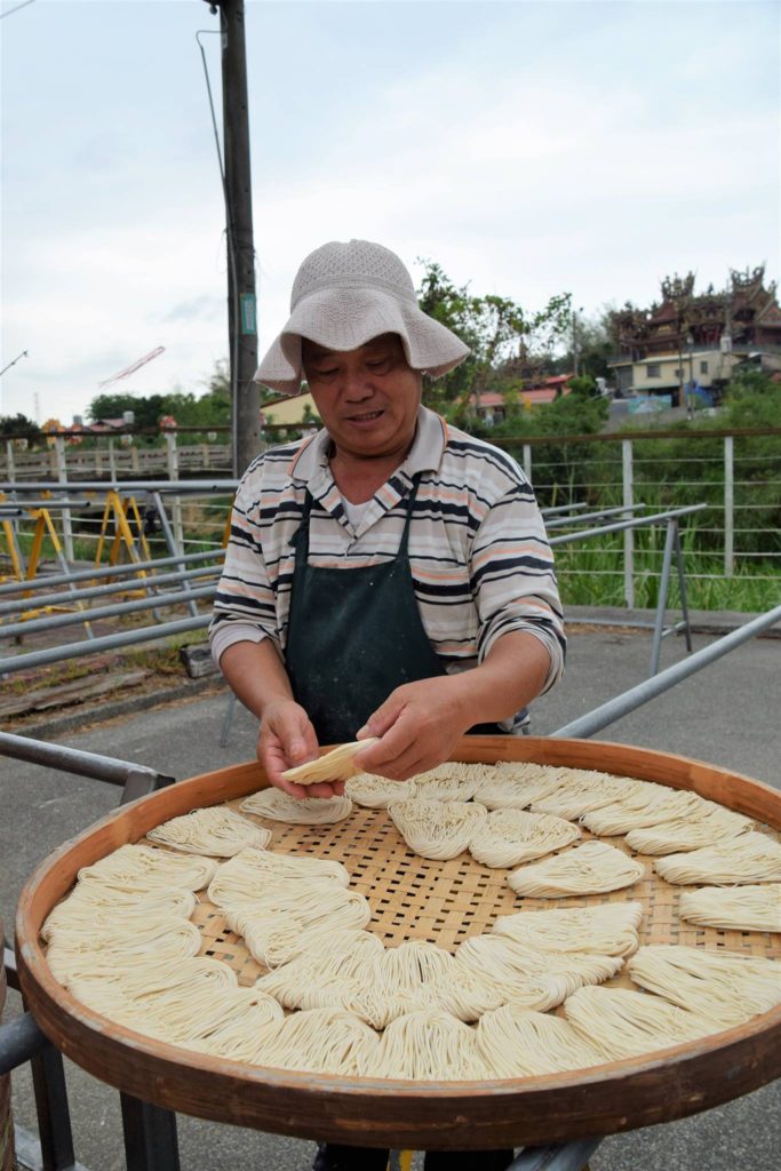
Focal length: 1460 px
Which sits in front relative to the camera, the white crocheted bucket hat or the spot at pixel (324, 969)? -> The spot at pixel (324, 969) is closer to the camera.
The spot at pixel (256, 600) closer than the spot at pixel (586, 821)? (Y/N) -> N
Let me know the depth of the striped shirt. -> 2.40 metres or so.
